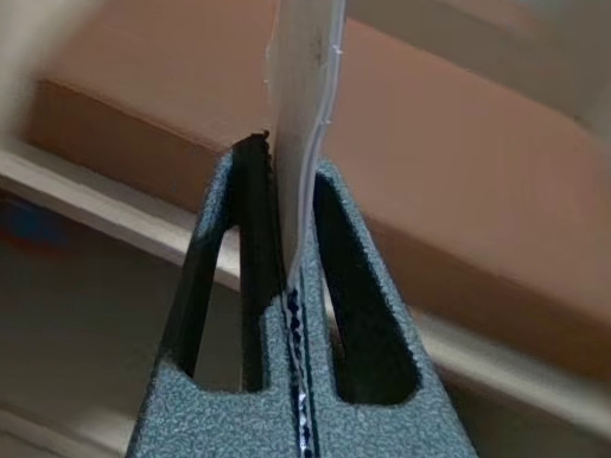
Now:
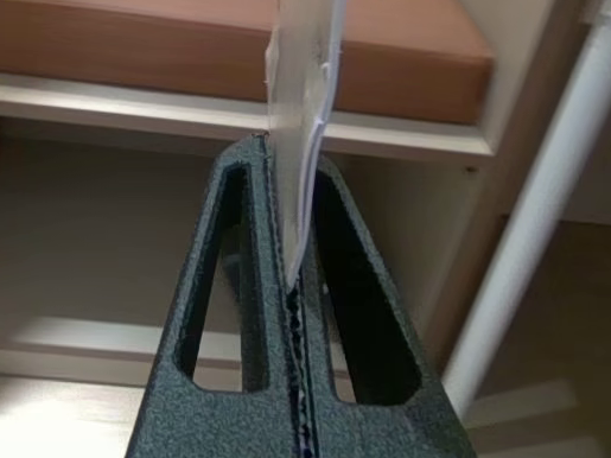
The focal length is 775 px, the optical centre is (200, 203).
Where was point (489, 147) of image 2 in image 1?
out of view
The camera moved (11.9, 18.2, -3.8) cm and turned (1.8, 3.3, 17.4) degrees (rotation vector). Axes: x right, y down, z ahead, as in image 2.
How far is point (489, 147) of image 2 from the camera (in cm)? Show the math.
In image 1: out of view, so can't triangulate
Depth by eye ≈ 84.4 cm
